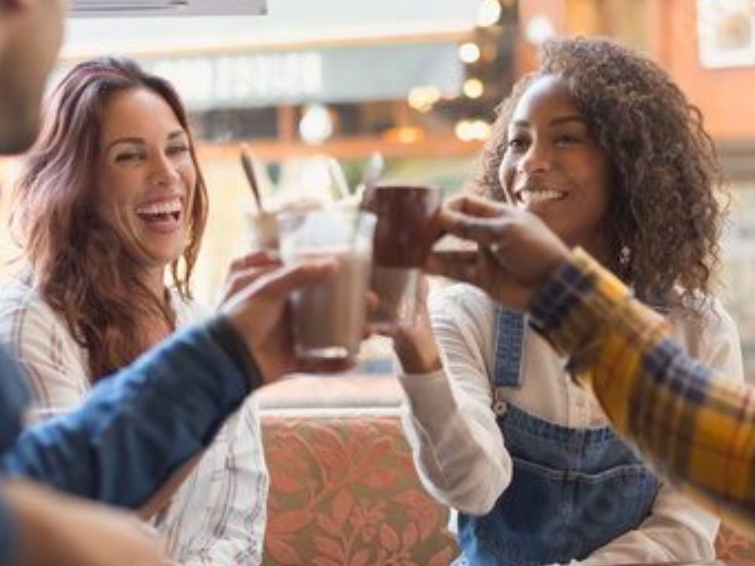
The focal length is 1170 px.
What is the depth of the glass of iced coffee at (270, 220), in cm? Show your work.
Opposite edges: (242, 210), (323, 205)
Physical size ≈ 10.9 cm
Size in the image = √((323 - 242)² + (210 - 205)²) = 81 px
Distance = focal length × physical size / size in the image = 1170 × 10.9 / 81 = 157.4 cm
